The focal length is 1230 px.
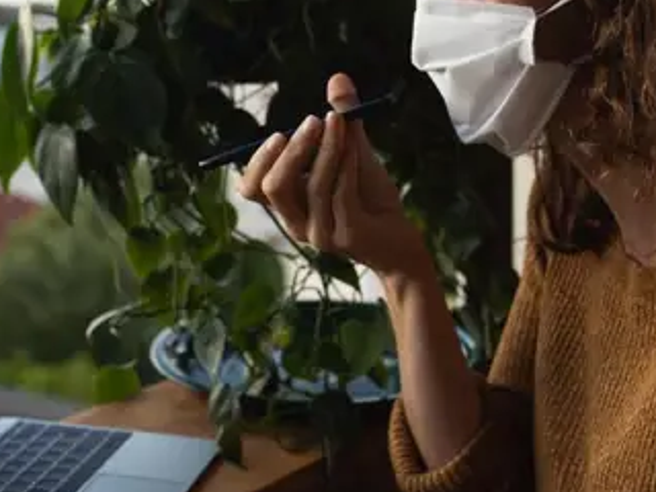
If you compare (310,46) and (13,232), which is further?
(13,232)

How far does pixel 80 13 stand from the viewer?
1060mm

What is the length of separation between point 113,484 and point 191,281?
205 mm

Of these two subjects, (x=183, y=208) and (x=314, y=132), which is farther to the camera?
(x=183, y=208)

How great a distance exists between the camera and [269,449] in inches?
45.5

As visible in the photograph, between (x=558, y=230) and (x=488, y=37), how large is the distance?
223mm

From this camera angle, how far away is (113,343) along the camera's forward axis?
4.07 feet

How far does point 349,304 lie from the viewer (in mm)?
1222

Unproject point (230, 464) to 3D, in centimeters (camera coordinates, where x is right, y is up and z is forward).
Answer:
(-8, -19, 111)

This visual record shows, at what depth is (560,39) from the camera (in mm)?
923

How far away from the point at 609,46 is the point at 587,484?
356 mm

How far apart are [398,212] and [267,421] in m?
0.28

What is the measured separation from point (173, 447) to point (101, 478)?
82 mm

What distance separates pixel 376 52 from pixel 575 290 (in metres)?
0.28

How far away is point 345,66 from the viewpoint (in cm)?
111

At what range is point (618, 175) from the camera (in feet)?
3.24

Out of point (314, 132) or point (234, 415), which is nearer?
point (314, 132)

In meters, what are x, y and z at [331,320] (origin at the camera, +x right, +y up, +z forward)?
(0.00, -0.07, 1.19)

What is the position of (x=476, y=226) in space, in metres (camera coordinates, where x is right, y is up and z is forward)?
(0.15, 0.02, 1.21)

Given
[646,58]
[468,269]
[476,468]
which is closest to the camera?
[646,58]

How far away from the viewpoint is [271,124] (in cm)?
111

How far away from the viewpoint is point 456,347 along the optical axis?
106cm

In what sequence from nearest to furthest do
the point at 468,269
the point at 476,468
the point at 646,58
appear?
the point at 646,58 < the point at 476,468 < the point at 468,269
